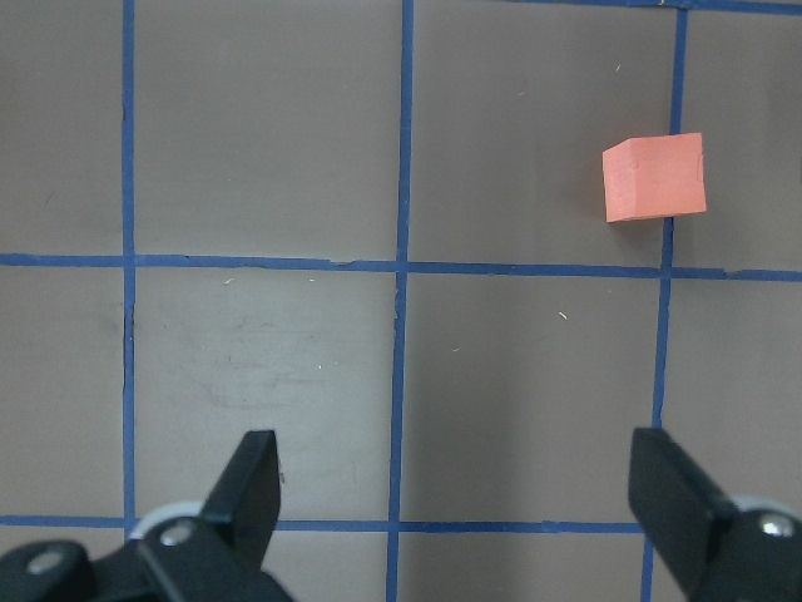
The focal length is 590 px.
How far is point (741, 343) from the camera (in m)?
0.535
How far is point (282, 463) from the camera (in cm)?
52.6
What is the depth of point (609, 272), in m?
0.525
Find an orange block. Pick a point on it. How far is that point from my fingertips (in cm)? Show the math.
Where the fingertips would meet: at (453, 441), depth ≈ 15.9 cm
Orange block: at (653, 174), depth ≈ 46.1 cm
Forward = object depth - fingertip depth = 46.1 - 15.9 = 30.2 cm
Right of the fingertips ≈ 17.9 cm
Down from the fingertips ≈ -13.6 cm
Straight-line distance = √(forward² + right² + down²) = √(30.2² + 17.9² + (-13.6)²) = 37.6 cm
